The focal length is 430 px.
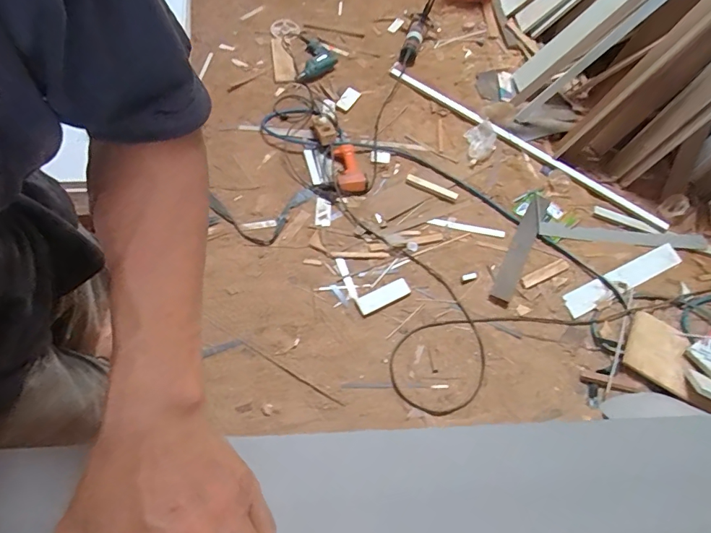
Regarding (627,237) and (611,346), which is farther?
(627,237)

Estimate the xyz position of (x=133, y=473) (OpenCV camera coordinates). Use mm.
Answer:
(-125, 116, 242)

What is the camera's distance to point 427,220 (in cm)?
151.6

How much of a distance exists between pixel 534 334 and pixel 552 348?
2.56 inches

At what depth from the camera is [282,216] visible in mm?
1428

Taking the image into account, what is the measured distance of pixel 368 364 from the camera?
1.255 metres

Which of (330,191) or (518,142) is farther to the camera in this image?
(518,142)

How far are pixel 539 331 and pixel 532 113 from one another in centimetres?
97.0

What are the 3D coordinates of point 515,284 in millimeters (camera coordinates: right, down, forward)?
(528, 61, 1421)

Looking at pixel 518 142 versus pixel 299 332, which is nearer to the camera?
pixel 299 332

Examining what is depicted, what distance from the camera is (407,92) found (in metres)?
1.801

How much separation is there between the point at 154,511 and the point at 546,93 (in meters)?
1.959

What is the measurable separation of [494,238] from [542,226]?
19.0cm

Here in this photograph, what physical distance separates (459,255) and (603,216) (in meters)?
0.565

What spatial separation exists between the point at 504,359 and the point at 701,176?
1096 millimetres

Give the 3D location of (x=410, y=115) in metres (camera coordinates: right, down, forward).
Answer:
(0.229, -0.623, 1.784)

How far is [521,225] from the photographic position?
1.525 metres

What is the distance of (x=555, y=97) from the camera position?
5.757 ft

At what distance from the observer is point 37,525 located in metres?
0.328

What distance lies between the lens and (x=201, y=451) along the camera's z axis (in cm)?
26.6

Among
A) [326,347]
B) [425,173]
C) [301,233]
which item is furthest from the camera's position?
[425,173]

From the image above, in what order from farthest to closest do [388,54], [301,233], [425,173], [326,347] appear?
1. [388,54]
2. [425,173]
3. [301,233]
4. [326,347]

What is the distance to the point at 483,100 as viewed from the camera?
172.3 cm
